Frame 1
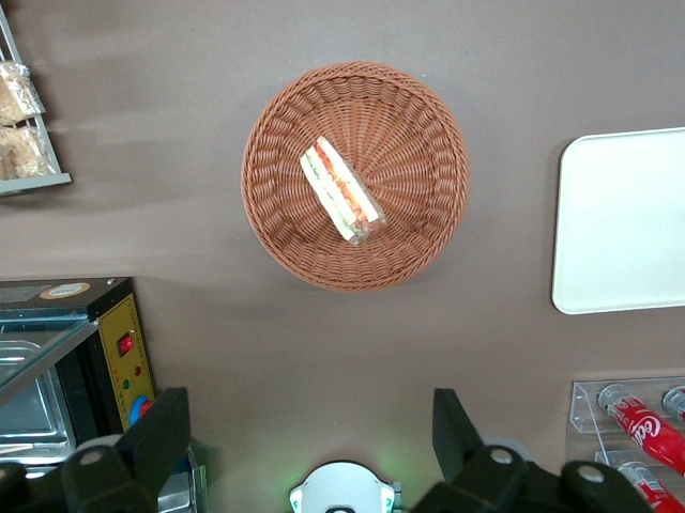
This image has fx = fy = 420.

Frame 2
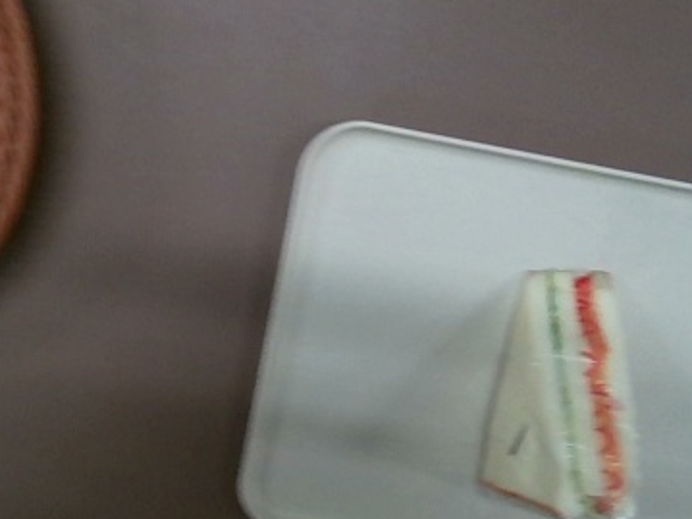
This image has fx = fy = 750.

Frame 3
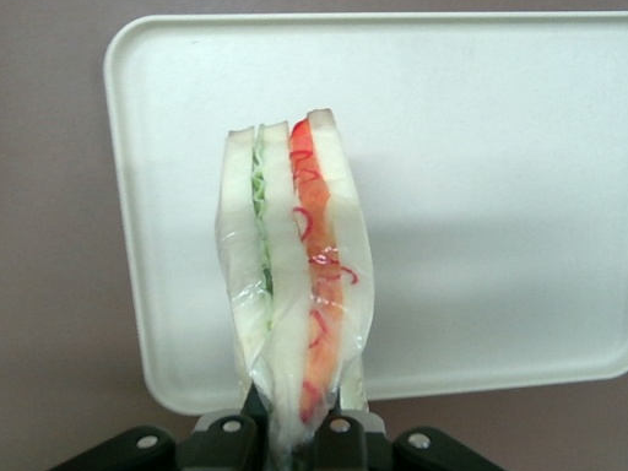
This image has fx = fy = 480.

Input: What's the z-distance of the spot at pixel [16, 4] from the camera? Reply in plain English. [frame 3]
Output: The camera sees the spot at pixel [16, 4] at a depth of 29.2 centimeters.
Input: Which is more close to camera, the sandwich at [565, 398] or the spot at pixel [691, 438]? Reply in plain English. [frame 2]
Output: Of the sandwich at [565, 398] and the spot at pixel [691, 438], the shallower in depth is the sandwich at [565, 398].
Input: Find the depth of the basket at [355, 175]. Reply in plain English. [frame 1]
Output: Judging by eye, the basket at [355, 175] is 52.1 centimeters from the camera.
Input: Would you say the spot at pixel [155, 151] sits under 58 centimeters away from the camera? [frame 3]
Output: Yes.
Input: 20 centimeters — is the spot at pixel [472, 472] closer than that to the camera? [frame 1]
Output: Yes.
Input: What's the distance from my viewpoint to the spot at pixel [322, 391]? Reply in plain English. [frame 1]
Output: The distance from the camera to the spot at pixel [322, 391] comes out to 69.3 centimeters.
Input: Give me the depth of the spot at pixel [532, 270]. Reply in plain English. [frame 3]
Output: Judging by eye, the spot at pixel [532, 270] is 34.2 centimeters from the camera.
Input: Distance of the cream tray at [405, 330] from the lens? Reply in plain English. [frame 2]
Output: Along the camera's viewing axis, the cream tray at [405, 330] is 46.3 centimeters out.
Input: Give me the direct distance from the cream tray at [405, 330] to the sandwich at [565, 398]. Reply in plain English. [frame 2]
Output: Measured in 3D, the distance from the cream tray at [405, 330] to the sandwich at [565, 398] is 10.4 centimeters.
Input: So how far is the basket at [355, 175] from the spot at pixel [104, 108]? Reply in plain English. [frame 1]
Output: Between the basket at [355, 175] and the spot at pixel [104, 108], the distance is 35.9 centimeters.
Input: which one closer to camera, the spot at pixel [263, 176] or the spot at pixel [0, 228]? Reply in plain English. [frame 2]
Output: Comparing the spot at pixel [263, 176] and the spot at pixel [0, 228], the smaller distance from the camera belongs to the spot at pixel [0, 228].
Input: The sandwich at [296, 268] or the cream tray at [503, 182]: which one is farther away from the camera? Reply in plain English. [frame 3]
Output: Ranking the sandwich at [296, 268] and the cream tray at [503, 182] by depth, the farther comes out as the cream tray.
